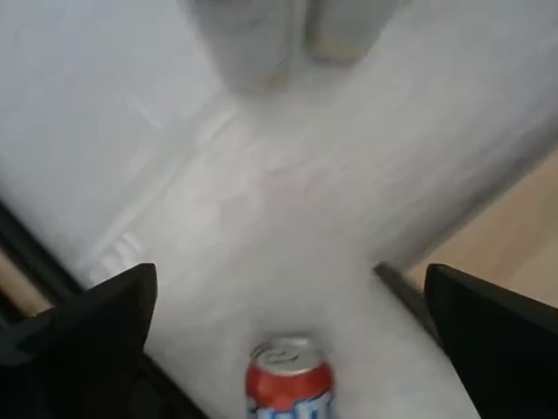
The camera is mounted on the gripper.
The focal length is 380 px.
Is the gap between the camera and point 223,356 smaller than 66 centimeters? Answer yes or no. Yes.
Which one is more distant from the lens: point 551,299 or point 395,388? Point 395,388.
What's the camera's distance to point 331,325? Approx. 29.5 centimeters.
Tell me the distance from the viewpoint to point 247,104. Approx. 28.3 centimeters.
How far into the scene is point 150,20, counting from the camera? Approx. 27.2 centimeters.
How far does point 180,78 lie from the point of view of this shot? Approx. 27.7 centimeters.
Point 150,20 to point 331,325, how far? Approx. 26.8 centimeters.
